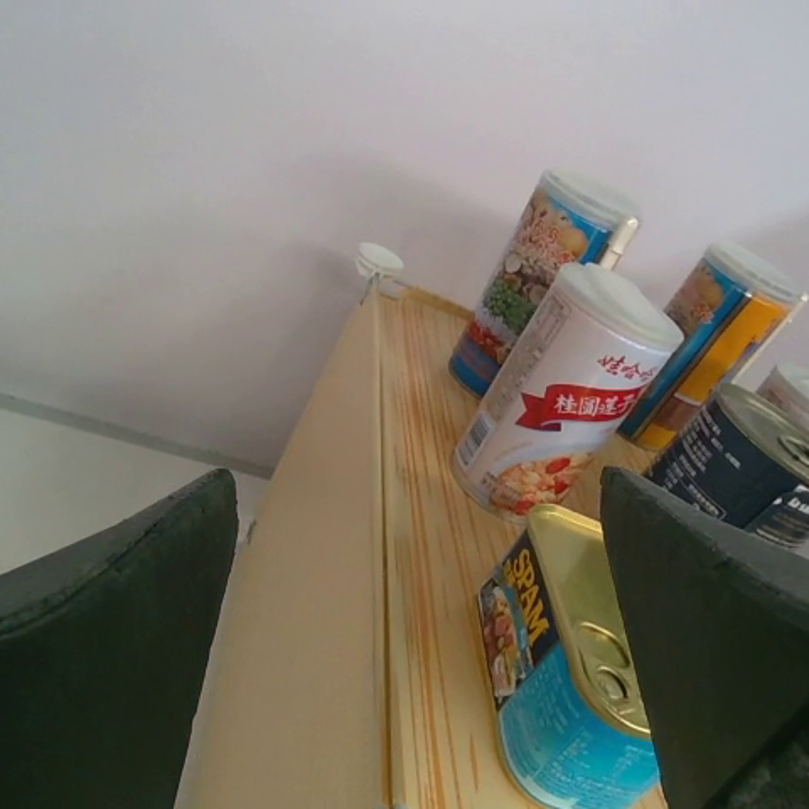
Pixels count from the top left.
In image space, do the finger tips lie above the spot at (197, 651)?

yes

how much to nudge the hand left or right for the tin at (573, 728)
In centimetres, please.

right 4.6

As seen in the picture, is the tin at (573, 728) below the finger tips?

yes

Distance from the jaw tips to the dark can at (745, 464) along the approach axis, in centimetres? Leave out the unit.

7.3

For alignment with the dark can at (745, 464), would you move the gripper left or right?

right

